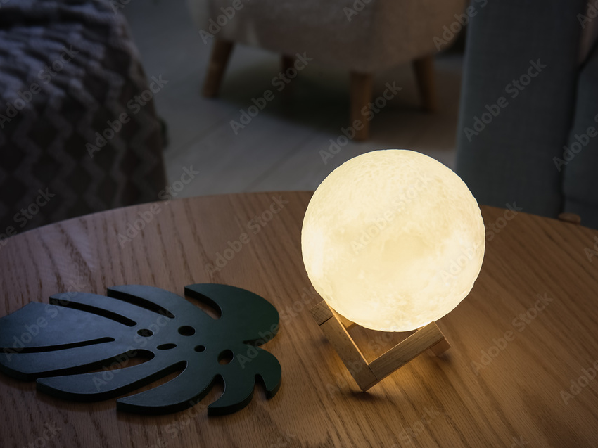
Q: What is the distance between the camera and the stool's wooden leg located at (x=360, y=103)? Use inches. Leave out the unit.
A: 78.7
Q: Could you estimate how far the moon lamp is from the camera? Use inches. Leave out the unit.
A: 29.4
Q: Is the spot at (x=281, y=138) farther from the camera than the black monstera leaf decor, or is it the other way around?
A: spot at (x=281, y=138)
Q: i need the depth for the spot at (x=376, y=218)
Use inches. Leave out the unit.
A: 29.4
Q: Can you tell how far the wooden lamp stand is from the camera? Use inches. Leave out the unit.
A: 31.5
Q: The spot at (x=582, y=361) further away than the spot at (x=534, y=56)?
A: no
Q: Roughly how far is the wooden lamp stand located at (x=384, y=360) from the stool's wooden leg located at (x=360, y=103) in the actual scene? Use inches. Leave out the unit.
A: 49.5
Q: How far would I have to move to get from the spot at (x=534, y=56) to the black monstera leaf decor located at (x=148, y=334) in a straight line? Use inches. Leave out the unit.
A: 31.0
